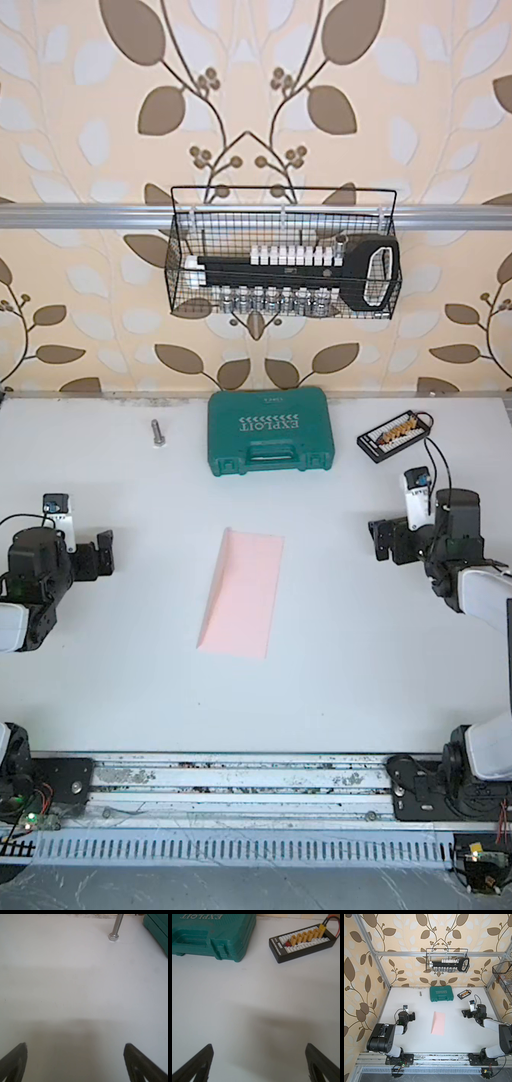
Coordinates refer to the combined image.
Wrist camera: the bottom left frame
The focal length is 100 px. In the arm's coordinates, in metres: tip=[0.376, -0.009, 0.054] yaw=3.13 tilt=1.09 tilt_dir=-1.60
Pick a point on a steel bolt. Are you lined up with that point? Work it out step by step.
Steel bolt: pixel (116, 924)
Spot straight below the gripper: (74, 1053)
Gap right in the picture ~ 0.095 m
Gap up in the picture ~ 0.237 m
Picture right, in the arm's axes = (cos(yaw), sin(yaw)) = (cos(3.13), sin(3.13)) = (-1.000, 0.012)
Picture up, in the arm's axes = (-sin(yaw), cos(yaw)) = (-0.012, -1.000)
Move = gap right * picture right + gap up * picture up = 0.095 * (-1.000, 0.012) + 0.237 * (-0.012, -1.000) = (-0.098, -0.236) m
Goal = tip + move = (0.376, -0.009) + (-0.098, -0.236) = (0.278, -0.245) m
Distance to move = sqrt((-0.098)**2 + (-0.236)**2) = 0.256 m
Lined up (within 0.02 m)? 0.256 >= 0.02, so no
